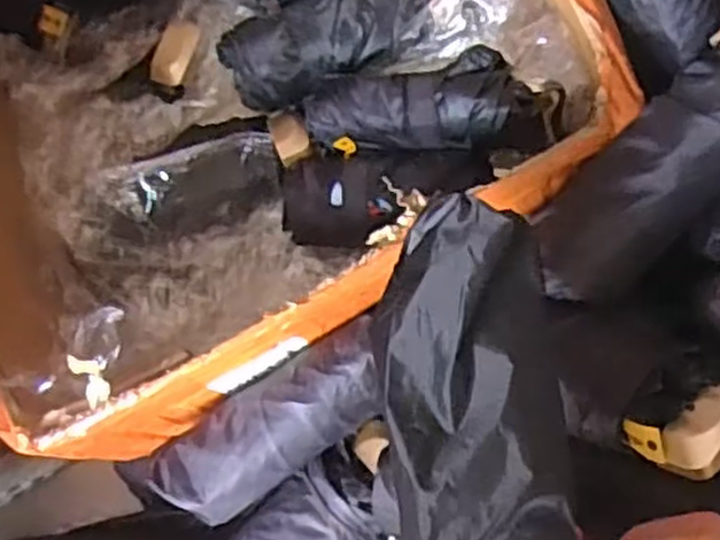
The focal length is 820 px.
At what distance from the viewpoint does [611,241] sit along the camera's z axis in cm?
38.7

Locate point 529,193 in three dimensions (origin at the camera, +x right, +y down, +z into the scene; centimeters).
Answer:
(8.7, -3.9, 42.0)

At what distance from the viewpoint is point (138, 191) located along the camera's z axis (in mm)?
567

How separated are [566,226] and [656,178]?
1.86 inches

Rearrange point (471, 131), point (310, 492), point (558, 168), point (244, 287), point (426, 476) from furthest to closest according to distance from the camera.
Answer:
point (244, 287), point (471, 131), point (310, 492), point (558, 168), point (426, 476)

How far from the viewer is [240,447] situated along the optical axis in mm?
449

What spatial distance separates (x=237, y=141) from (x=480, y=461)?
0.35 m

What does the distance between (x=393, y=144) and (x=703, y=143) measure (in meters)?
0.24

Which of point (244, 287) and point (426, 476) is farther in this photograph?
point (244, 287)

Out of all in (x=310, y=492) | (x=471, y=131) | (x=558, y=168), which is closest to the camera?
(x=558, y=168)

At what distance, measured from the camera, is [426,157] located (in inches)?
22.45

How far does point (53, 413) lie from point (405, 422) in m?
0.23

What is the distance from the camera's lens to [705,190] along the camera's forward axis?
0.39 m

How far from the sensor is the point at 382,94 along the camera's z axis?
0.56 meters

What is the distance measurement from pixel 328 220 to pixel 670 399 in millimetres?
296

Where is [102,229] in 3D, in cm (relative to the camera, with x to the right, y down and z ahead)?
(-17.4, -2.6, 59.0)

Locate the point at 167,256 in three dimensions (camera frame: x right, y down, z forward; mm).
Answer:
(-135, -8, 605)

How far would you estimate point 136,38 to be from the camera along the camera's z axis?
1.988ft

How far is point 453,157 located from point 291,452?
0.23 metres

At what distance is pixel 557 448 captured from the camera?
0.915 ft

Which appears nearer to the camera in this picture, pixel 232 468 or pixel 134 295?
pixel 232 468

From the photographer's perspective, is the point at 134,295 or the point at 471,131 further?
the point at 134,295

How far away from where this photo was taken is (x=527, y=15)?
611 mm
